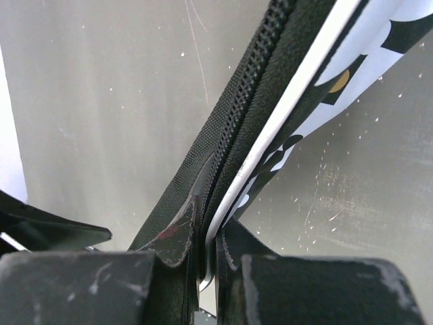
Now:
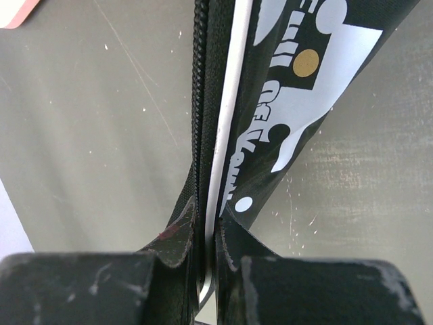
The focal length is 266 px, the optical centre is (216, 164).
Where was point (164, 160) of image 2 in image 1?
[188, 115]
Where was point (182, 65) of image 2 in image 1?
[240, 12]
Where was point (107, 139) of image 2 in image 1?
[133, 80]
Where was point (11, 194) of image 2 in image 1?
[16, 117]
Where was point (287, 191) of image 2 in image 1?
[315, 178]
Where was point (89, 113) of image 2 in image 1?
[121, 47]
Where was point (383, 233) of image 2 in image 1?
[412, 248]
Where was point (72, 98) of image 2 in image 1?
[108, 27]
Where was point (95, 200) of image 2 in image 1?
[101, 142]
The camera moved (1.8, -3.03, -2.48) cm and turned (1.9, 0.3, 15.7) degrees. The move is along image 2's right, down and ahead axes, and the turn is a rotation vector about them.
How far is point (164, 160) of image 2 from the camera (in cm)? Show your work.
Match in image 1: (188, 115)
Lens distortion: small
Without the rotation = (188, 115) rotated by (-1.9, -0.3, -15.7) degrees = (176, 133)
Disparity in y = 133 - 160 = -27 px
Pixels from centre = 133 - 164 = -31 px
Depth = (focal length * move down - pixels from centre * move ahead) / disparity = (266 * (-3.03) - (-31) * (-2.48)) / (-27) = (-805.98 - 76.88) / (-27) = -882.86 / (-27) = 32.7 cm
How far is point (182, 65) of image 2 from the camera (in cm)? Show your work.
Match in image 1: (240, 12)
Lens distortion: small
Without the rotation = (240, 12) rotated by (-1.9, -0.3, -15.7) degrees = (198, 23)
Disparity in y = 23 - 65 = -42 px
Pixels from centre = 23 - 164 = -141 px
Depth = (focal length * move down - pixels from centre * move ahead) / disparity = (266 * (-3.03) - (-141) * (-2.48)) / (-42) = (-805.98 - 349.68) / (-42) = -1155.66 / (-42) = 27.5 cm
